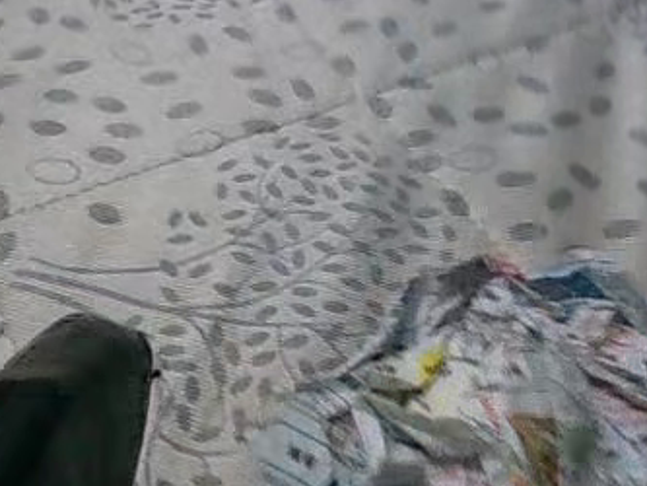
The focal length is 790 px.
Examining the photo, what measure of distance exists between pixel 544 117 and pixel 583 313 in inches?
3.59

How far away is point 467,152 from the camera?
19.2 cm

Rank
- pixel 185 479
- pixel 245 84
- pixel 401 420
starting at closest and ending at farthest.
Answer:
pixel 401 420 < pixel 185 479 < pixel 245 84

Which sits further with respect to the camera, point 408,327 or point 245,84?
point 245,84

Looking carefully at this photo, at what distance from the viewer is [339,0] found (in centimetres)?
23.3

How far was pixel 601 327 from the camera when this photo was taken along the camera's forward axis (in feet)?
0.39

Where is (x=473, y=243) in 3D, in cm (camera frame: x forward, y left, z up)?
(17.3, -3.3, 0.0)

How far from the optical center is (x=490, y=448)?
10.4 centimetres

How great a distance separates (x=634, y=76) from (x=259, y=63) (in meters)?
0.10

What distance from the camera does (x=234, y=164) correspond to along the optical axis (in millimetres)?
188

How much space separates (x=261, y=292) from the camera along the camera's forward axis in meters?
0.16

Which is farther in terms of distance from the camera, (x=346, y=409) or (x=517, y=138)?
(x=517, y=138)

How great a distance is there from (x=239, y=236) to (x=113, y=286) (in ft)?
0.09

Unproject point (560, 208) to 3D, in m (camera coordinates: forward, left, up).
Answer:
(0.180, -0.054, 0.008)

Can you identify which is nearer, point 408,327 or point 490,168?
point 408,327

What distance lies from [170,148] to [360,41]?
0.06 m

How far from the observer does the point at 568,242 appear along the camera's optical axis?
17.4cm

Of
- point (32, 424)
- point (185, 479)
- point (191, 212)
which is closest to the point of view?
point (32, 424)

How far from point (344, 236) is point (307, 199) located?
0.01 m

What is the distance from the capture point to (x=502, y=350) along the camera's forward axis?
0.372 ft

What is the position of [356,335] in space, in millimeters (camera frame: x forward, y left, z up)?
(157, -6, -19)

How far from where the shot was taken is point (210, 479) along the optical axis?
137mm

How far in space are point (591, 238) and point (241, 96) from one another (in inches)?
3.65
